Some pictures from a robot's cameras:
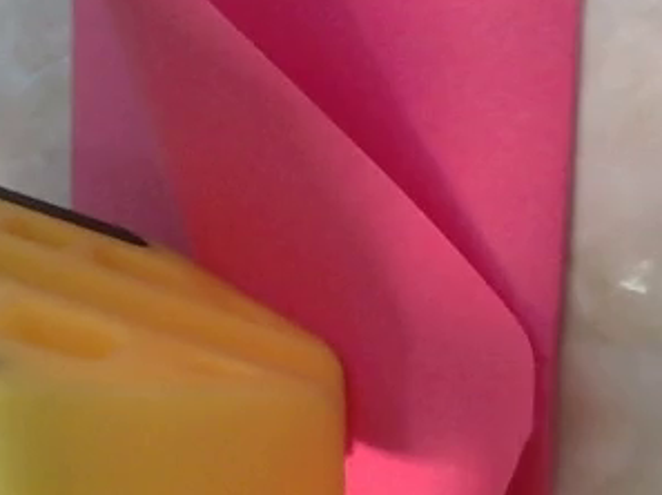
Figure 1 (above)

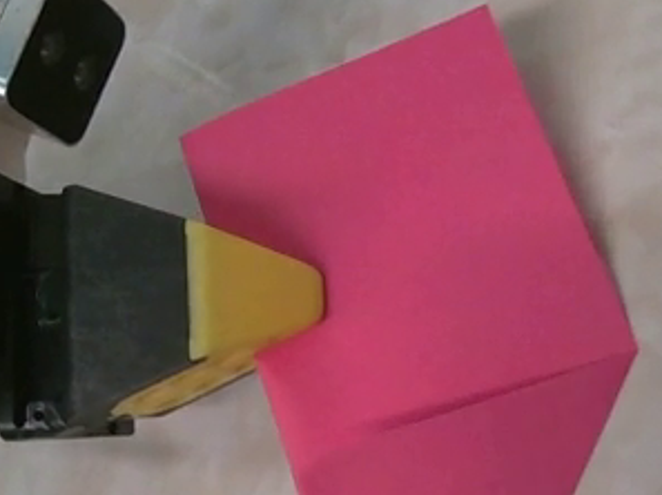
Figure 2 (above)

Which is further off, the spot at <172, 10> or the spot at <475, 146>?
The spot at <172, 10>.

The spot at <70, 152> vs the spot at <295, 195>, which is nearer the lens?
The spot at <295, 195>.

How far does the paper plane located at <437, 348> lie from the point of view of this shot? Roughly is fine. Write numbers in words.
Twenty-two centimetres.

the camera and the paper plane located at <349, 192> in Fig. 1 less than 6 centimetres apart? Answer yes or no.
No.

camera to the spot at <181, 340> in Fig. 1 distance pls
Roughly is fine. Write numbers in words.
Eight centimetres.

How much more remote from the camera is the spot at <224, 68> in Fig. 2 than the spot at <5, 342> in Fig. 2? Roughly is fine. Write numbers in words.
Eighteen centimetres.

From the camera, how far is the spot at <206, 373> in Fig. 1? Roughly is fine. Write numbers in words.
Eight centimetres.

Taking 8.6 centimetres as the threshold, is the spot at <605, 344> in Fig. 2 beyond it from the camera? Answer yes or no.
Yes.

